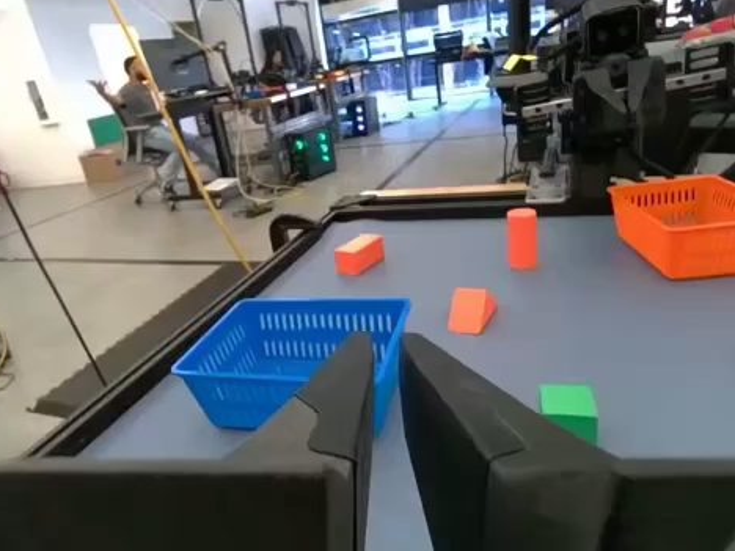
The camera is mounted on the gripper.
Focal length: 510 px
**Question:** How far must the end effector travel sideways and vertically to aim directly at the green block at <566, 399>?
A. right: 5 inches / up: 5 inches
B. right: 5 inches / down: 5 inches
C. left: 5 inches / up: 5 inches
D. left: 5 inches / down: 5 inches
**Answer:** B

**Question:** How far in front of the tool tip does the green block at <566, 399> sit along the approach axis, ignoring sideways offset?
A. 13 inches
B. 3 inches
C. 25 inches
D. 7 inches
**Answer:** D

